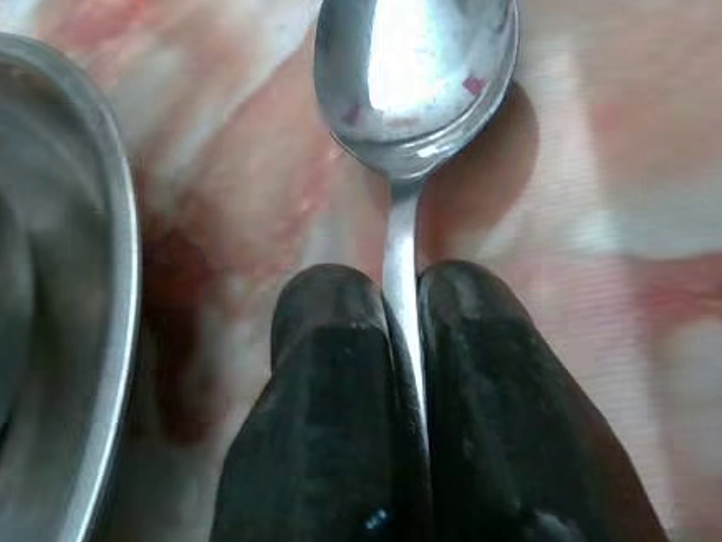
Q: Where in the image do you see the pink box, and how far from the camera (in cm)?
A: not in this picture
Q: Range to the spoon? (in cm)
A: 12.8 cm
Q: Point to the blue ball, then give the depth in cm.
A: blue ball not visible
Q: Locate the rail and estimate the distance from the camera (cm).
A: rail not found
